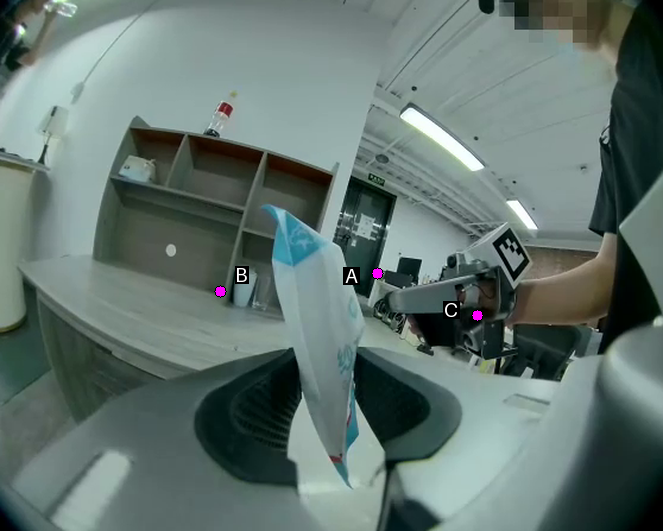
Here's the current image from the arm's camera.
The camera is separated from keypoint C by 19 cm.
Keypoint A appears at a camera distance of 374 cm.
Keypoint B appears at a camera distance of 65 cm.
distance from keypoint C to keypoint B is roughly 79 cm
